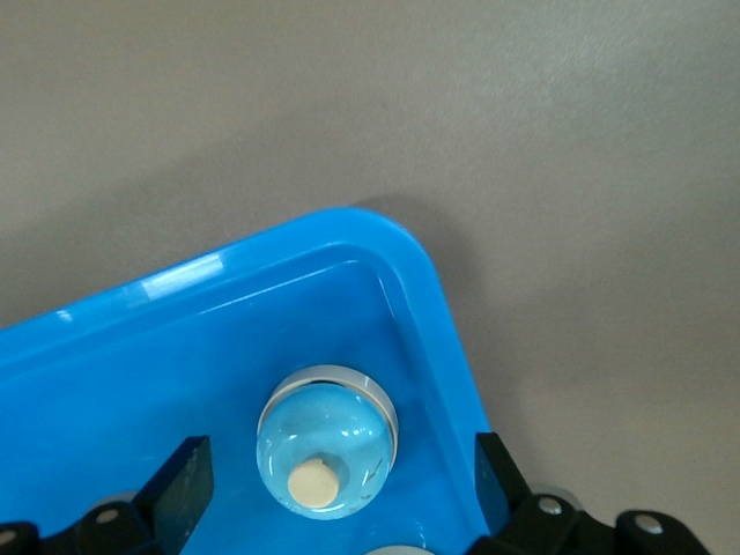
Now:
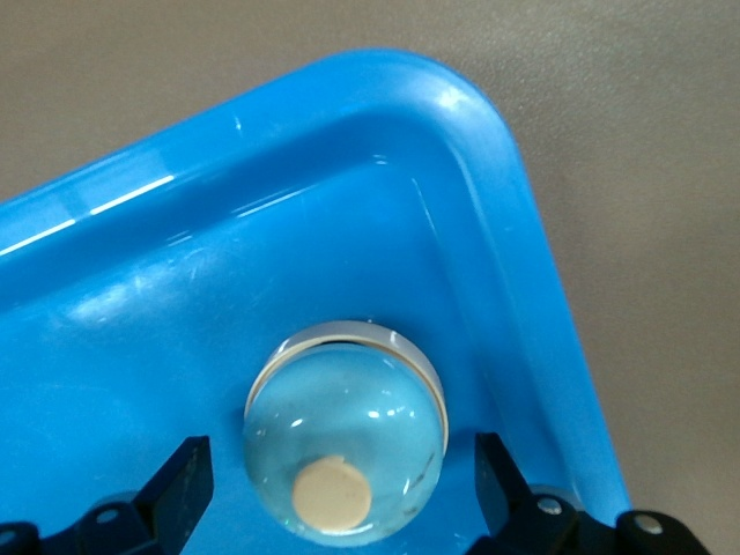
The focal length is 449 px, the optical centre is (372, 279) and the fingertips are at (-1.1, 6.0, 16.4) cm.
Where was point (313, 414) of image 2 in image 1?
[304, 432]
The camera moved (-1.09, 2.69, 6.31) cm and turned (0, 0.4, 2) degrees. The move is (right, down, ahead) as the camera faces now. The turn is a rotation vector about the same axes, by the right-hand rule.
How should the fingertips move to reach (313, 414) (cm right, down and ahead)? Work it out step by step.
In image 1: (304, 432)
Lens distortion: small
Without the rotation = (304, 432) rotated by (0, -0.4, -2) degrees = (306, 434)
Parallax in y = 434 - 414 = 20 px
Pixels from centre = 434 - 279 = 155 px
Depth = (focal length * move down - pixels from centre * move ahead) / parallax = (449 * 2.69 - 155 * 6.31) / 20 = (1207.81 - 978.05) / 20 = 229.76 / 20 = 11.5 cm
Right of the camera = (x - centre x) * depth / focal length = (313 - 372) * 11.5 / 449 = -1.5 cm
Down from the camera = (y - centre y) * depth / focal length = (414 - 279) * 11.5 / 449 = 3.5 cm
Offset = (right, down, depth) - fingertips = (-1.5, 3.5, 11.5) - (-1.1, 6.0, 16.4) = (-0.4, -2.5, -4.9) cm
Between the fingers? no
